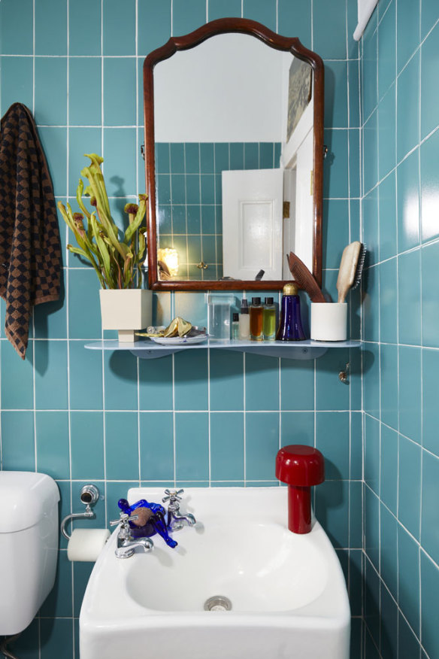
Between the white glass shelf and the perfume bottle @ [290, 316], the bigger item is the white glass shelf.
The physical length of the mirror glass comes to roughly 0.63 meters.
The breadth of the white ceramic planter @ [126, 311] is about 0.12 meters.
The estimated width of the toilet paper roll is 0.09 meters.
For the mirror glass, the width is 0.40 meters.
